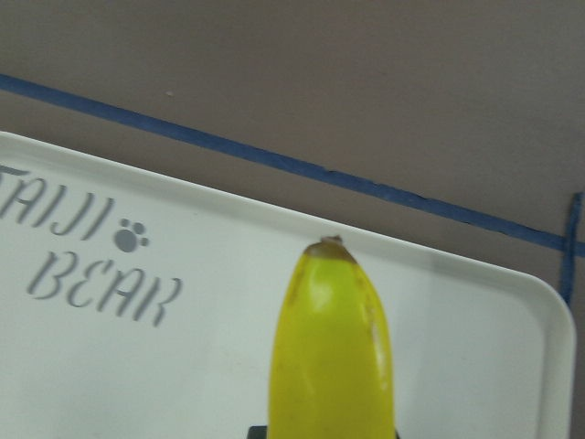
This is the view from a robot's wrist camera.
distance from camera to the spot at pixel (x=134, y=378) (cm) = 23.5
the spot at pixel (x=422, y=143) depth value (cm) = 28.2
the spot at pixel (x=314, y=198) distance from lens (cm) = 26.7
